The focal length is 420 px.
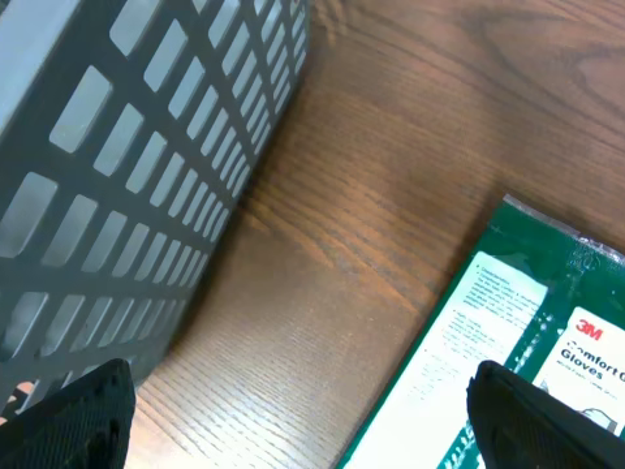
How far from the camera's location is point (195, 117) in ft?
0.666

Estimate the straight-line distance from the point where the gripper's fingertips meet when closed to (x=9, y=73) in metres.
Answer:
0.107

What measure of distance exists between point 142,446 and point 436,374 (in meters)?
0.235

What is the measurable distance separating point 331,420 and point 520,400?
0.271 meters

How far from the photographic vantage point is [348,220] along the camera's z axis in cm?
35.2

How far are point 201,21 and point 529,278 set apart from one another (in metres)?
0.256

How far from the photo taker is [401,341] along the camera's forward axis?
0.328 m

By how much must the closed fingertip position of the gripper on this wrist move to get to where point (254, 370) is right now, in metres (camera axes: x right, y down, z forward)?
(-0.042, 0.074, 0.239)

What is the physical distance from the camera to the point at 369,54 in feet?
1.259

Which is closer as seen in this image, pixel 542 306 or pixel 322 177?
pixel 542 306

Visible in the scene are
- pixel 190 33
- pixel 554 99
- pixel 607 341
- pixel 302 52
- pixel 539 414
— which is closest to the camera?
pixel 539 414

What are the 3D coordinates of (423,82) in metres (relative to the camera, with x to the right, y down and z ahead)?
(0.097, -0.133, 0.373)

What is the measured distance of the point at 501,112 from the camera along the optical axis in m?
0.360

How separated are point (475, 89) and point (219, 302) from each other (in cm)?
28.4

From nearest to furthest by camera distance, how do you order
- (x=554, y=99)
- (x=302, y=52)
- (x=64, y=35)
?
(x=64, y=35)
(x=302, y=52)
(x=554, y=99)

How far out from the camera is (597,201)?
337mm

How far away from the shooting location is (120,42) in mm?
133

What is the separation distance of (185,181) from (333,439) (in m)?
0.222

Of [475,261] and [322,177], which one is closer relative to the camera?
[475,261]

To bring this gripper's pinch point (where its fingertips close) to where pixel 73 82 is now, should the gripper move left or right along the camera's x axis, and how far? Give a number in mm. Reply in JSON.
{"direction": "left", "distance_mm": 64}

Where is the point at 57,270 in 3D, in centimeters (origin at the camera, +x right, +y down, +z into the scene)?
(-9.5, 1.3, 15.4)

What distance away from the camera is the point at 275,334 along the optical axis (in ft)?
1.110

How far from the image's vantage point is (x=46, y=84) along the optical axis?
11.0cm

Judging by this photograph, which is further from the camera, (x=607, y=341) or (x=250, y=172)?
(x=250, y=172)

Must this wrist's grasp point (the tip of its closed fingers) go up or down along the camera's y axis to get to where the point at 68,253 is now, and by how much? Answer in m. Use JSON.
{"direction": "up", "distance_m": 0.027}

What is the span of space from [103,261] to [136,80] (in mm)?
81

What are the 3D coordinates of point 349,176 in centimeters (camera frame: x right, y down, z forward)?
(3.1, -4.9, 36.0)
